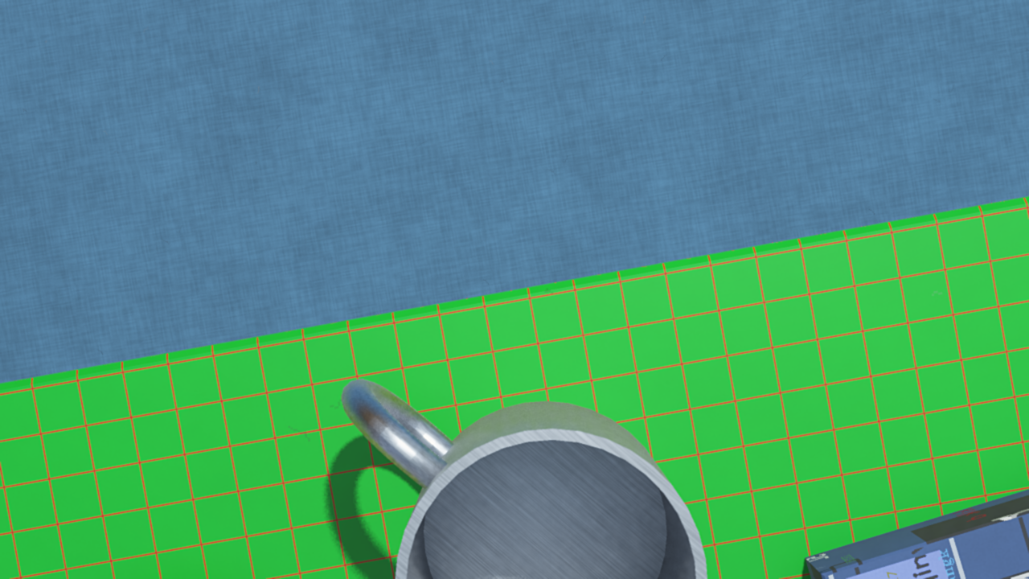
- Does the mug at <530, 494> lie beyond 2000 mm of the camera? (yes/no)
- No.
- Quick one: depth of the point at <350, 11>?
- 1588 mm, roughly.
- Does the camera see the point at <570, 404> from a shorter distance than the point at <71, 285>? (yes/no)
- Yes.
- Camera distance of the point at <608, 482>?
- Approximately 668 mm.
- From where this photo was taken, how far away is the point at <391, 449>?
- Its depth is about 574 mm.
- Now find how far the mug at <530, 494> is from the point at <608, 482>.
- 26 mm
